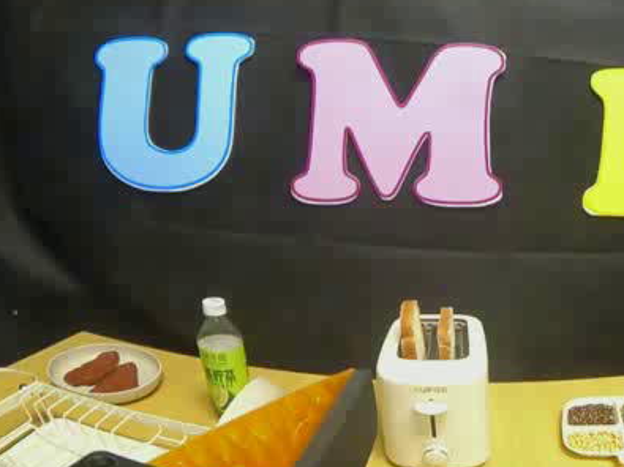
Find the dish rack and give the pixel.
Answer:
[32, 429]

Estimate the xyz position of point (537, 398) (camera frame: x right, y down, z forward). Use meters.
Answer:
(0.308, 0.292, 0.682)

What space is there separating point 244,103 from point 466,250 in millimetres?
466

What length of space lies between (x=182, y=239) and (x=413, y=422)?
0.559m

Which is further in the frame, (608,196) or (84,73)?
(84,73)

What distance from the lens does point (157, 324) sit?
37.98 inches

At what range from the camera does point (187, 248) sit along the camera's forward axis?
914 mm

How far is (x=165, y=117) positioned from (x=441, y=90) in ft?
1.603

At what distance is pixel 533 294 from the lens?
81.4 cm

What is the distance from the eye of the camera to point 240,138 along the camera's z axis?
0.861m

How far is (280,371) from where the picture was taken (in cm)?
87.9

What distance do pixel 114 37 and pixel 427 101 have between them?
0.624 meters

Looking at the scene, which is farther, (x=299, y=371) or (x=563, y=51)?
(x=299, y=371)

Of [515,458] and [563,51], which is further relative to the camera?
[563,51]

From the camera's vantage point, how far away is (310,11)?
819 mm

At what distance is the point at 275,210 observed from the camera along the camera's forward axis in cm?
86.7

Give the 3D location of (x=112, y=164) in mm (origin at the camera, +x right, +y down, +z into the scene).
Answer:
(-385, -126, 920)

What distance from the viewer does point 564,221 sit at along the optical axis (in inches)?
31.00
